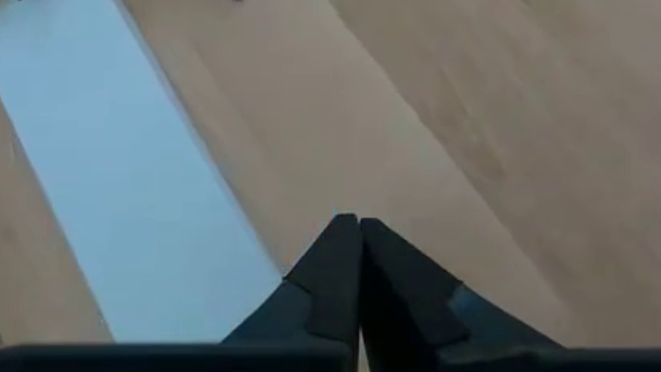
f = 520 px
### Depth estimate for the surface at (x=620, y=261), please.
15.0 centimeters

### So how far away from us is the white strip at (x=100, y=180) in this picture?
16.9 centimeters

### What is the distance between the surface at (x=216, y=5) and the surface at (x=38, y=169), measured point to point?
8.3 centimeters

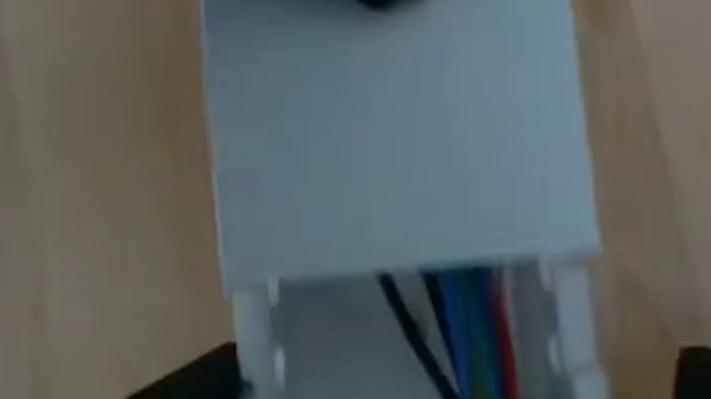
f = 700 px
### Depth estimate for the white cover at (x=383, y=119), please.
9.2 centimeters

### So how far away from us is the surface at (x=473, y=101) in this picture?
9.0 centimeters

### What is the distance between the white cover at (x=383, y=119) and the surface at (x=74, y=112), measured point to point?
9.1 centimeters

